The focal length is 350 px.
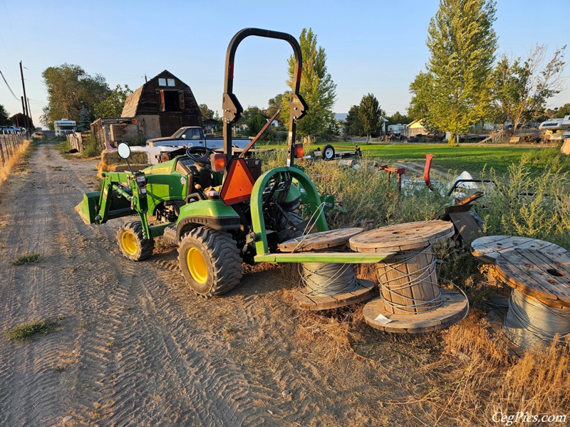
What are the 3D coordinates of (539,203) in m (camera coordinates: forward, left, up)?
(4.10, -2.96, 0.11)

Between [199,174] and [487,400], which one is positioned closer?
[487,400]

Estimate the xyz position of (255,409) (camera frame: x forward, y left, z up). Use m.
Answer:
(2.45, 0.21, -1.36)

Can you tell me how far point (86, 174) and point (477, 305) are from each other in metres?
16.1

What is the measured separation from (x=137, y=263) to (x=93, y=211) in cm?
149

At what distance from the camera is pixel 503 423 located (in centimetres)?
220

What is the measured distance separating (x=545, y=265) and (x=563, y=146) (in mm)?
17041

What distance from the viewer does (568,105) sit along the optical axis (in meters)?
62.8

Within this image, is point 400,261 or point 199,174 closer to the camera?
point 400,261

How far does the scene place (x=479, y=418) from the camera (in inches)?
89.0

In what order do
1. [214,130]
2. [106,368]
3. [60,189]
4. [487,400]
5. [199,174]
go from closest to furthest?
[487,400] → [106,368] → [199,174] → [60,189] → [214,130]

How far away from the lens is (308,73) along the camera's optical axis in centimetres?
2986

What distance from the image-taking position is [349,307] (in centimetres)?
369

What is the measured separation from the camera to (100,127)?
24.1 metres

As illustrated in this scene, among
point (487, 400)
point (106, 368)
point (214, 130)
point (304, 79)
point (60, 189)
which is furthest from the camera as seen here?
point (214, 130)

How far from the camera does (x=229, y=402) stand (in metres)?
2.52

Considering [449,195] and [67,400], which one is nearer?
[67,400]

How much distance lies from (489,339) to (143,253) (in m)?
4.47

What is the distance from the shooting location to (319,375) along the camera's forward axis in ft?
9.03

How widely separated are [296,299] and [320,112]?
30.0m

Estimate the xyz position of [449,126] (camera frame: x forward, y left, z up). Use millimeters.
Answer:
(32188, -15022, 7984)

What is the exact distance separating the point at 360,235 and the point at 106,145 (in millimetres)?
22857

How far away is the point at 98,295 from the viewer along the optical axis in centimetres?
423
